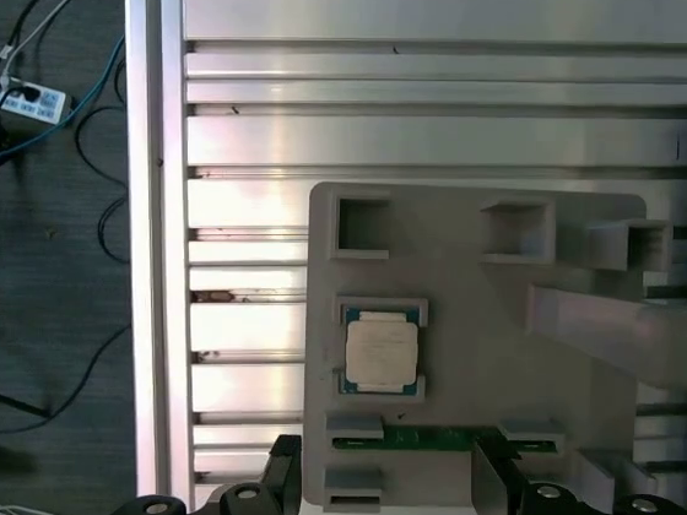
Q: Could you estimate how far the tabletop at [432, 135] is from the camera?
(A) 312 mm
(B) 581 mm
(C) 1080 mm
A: A
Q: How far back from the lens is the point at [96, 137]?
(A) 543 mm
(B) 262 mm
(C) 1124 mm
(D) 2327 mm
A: C
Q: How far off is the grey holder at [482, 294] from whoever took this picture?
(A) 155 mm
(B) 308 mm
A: B
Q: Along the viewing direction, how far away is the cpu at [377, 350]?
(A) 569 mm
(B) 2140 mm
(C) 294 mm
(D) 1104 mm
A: C
